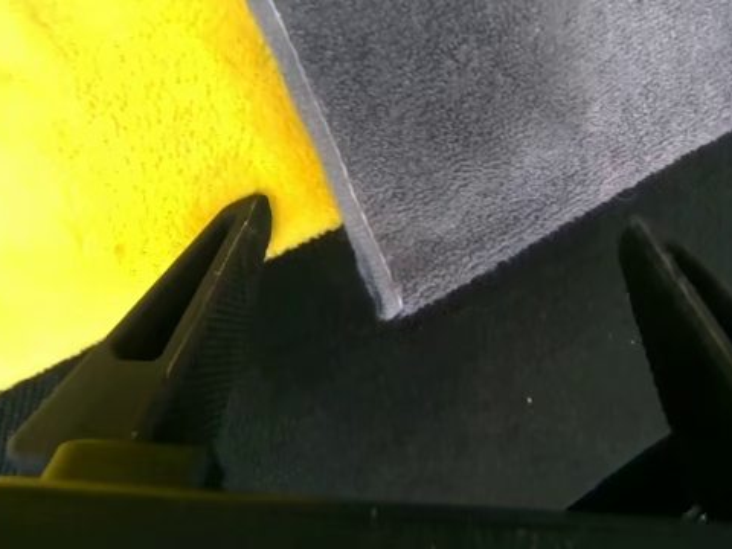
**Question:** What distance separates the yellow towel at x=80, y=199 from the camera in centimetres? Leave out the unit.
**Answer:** 11.1

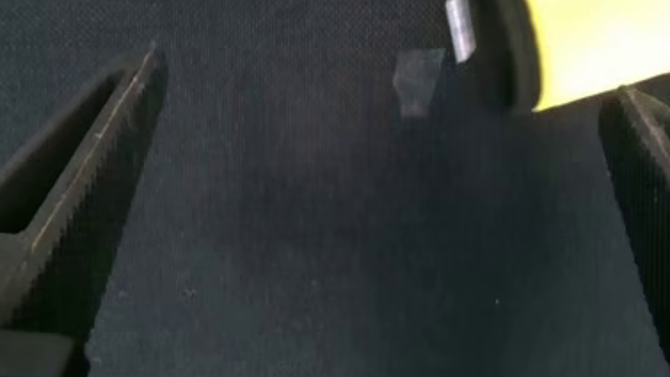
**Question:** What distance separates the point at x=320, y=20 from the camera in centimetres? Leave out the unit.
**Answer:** 20.3

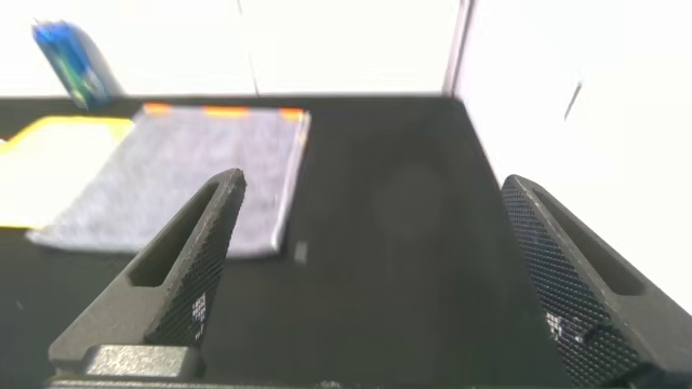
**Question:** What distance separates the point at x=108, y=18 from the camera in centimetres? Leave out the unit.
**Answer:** 66.9

